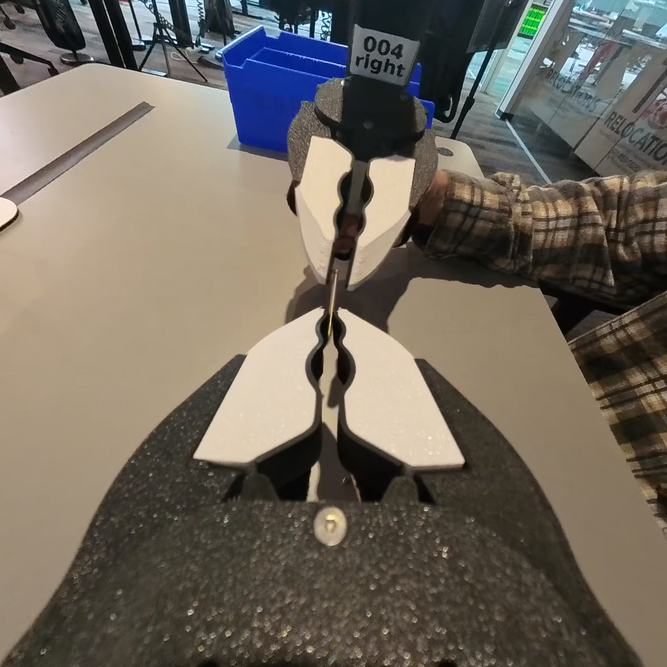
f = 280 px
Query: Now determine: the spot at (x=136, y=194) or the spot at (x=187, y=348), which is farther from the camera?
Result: spot at (x=136, y=194)
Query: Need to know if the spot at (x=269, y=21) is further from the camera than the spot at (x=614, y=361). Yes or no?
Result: yes
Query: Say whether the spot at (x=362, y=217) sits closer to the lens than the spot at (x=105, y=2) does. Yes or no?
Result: yes
